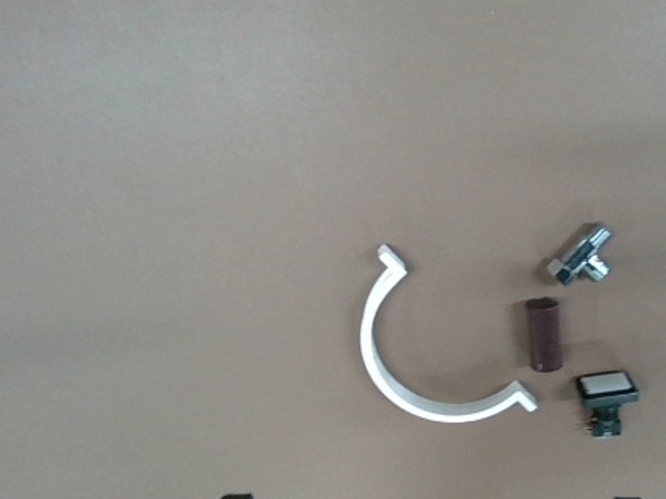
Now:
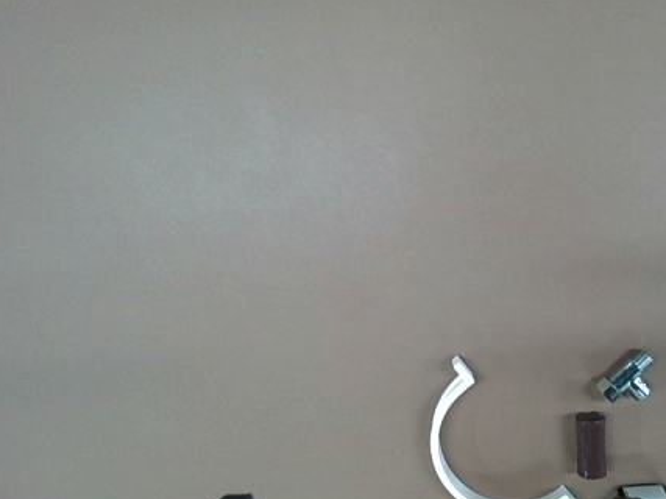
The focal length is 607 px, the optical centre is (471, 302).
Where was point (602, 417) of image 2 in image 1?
[555, 303]
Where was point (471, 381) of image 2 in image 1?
[403, 272]
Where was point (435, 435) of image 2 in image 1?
[368, 337]
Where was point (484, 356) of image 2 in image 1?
[415, 243]
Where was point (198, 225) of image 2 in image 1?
[41, 103]
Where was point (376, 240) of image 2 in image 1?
[271, 110]
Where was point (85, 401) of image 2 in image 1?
out of view
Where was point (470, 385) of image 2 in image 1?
[402, 278]
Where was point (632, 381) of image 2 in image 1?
[587, 260]
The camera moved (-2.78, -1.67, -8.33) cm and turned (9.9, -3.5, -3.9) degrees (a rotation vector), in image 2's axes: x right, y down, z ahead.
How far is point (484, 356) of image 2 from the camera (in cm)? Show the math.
Same point in image 1: (415, 243)
Lens distortion: small
With the camera's turn undone = (415, 243) rotated by (-9.9, 3.5, 3.9) degrees = (453, 346)
Shift in x = 453 − 484 = -31 px
Pixels from centre = 453 − 471 = -18 px
Depth = (focal length × move right − pixels from centre × move ahead) ÷ shift = (607 × (-2.78) − (-18) × (-8.33)) ÷ (-31) = (-1687.46 − 149.94) ÷ (-31) = -1837.4 ÷ (-31) = 59.3 cm
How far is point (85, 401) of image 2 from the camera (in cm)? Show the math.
Same point in image 1: out of view, so can't triangulate
Estimated depth ≈ 61.1 cm
